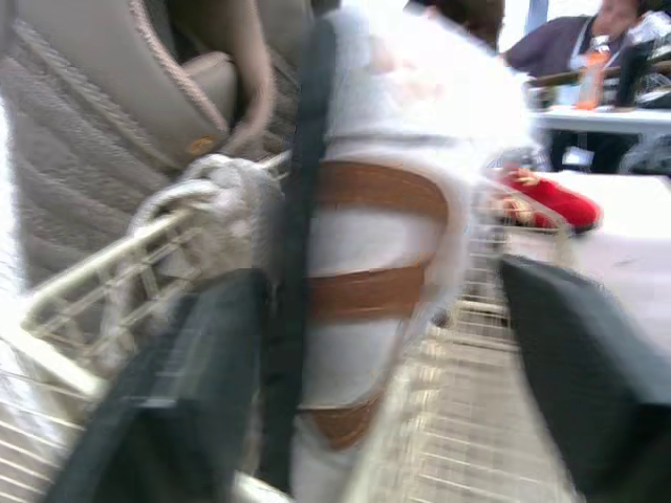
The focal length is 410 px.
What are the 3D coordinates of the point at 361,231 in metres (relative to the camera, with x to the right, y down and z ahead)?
(0.005, -0.004, 0.096)

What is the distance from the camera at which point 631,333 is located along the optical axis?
0.065 m

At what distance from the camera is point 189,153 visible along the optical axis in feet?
0.440

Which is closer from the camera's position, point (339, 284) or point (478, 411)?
point (339, 284)

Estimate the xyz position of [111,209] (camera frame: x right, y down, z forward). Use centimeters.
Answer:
(-7.1, -1.2, 12.8)

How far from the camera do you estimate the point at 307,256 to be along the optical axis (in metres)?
0.097

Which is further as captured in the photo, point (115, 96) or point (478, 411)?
point (478, 411)

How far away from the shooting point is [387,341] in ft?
0.328

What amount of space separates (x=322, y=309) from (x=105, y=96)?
3.44 inches

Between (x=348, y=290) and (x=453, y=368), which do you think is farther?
(x=453, y=368)

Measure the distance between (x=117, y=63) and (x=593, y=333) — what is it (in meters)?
0.130

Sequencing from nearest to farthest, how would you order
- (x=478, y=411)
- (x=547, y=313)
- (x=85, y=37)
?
(x=547, y=313) < (x=85, y=37) < (x=478, y=411)

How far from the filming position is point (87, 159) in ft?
0.394

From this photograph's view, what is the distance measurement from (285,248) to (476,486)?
0.186 m

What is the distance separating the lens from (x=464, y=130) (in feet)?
0.326

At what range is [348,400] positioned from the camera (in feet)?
0.343

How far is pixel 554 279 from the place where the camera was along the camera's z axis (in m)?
0.081

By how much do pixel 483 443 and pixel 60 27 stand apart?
10.31 inches

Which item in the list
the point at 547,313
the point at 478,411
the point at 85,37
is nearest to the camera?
the point at 547,313

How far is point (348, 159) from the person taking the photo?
3.71 inches

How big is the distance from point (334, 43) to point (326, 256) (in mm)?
50

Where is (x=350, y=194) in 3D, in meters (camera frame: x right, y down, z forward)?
(0.003, -0.013, 0.095)

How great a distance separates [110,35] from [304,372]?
10.4cm
